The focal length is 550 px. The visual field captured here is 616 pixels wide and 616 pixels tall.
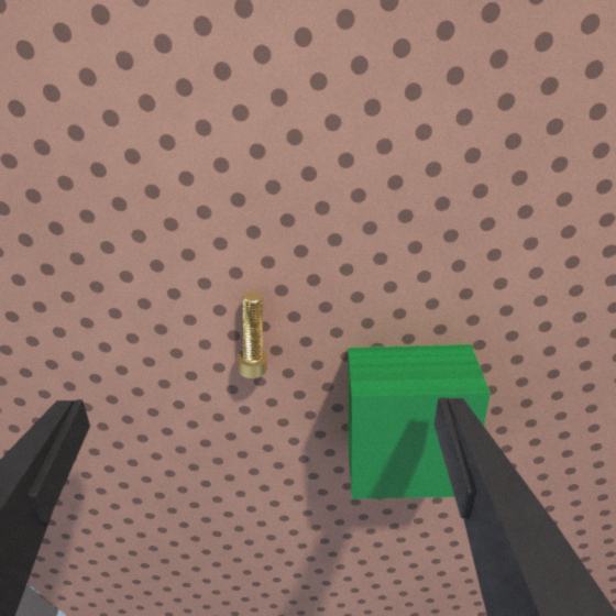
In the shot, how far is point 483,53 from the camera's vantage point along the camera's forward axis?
0.12 metres

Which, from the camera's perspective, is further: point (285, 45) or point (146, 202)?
point (146, 202)

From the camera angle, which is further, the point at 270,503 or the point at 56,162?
the point at 270,503

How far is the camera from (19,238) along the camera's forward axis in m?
0.15

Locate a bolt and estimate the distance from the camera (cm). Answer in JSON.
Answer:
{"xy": [252, 338], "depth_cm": 16.2}

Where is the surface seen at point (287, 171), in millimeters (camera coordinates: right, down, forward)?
(-5, -35, 140)

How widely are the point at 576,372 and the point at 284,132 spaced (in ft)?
0.40

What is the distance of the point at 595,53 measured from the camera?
0.408 feet

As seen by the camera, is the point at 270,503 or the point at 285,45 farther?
the point at 270,503

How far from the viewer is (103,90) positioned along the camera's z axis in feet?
0.43

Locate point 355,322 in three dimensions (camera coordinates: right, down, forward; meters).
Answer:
(0.015, 0.005, 0.167)

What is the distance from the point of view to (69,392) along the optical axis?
0.18 metres

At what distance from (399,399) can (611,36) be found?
0.10m

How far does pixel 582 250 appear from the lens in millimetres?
152

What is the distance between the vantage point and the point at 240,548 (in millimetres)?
233

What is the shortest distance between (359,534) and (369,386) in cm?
10.0

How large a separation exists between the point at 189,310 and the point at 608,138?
122mm

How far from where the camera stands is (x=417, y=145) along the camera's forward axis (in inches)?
5.37

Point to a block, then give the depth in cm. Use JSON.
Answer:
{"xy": [405, 416], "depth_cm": 15.7}
